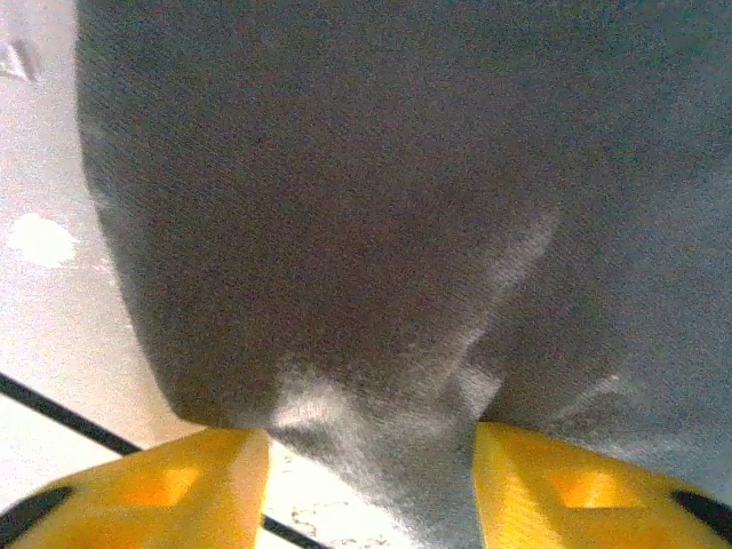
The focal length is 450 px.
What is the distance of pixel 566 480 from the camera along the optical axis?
7.2 cm

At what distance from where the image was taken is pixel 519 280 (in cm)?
9.0

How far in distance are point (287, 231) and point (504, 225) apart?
40 mm

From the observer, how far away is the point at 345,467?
0.102m

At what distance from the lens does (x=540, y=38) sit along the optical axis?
0.073m

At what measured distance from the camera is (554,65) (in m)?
0.075

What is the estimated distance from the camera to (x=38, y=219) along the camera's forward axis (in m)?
0.072

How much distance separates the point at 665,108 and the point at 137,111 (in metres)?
0.090

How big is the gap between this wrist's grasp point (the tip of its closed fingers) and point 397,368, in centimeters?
1.6

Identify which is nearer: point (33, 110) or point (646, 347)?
point (33, 110)

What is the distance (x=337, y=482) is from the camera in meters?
0.104

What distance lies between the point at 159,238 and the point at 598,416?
103 mm

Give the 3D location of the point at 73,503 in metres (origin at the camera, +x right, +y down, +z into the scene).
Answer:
(-0.039, 0.031, 0.061)

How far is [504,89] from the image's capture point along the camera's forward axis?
0.248ft

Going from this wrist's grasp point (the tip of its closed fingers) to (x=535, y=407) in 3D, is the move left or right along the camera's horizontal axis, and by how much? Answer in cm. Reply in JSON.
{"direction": "right", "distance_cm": 3.7}

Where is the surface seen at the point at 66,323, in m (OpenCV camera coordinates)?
(-0.053, 0.008, 0.080)

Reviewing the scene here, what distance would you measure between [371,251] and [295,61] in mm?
34

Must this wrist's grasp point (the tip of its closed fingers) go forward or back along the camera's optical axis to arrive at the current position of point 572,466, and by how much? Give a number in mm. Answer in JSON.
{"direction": "back", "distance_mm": 22}

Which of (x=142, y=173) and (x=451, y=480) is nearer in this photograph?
(x=142, y=173)

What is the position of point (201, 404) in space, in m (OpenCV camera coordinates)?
(-0.032, 0.025, 0.090)

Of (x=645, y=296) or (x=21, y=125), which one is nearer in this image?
(x=21, y=125)

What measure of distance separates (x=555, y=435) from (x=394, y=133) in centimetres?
7.8

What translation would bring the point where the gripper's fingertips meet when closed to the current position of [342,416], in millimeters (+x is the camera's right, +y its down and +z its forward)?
(-6, -4, 3)

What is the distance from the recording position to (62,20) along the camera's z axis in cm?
6.3

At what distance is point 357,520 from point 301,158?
0.087 metres
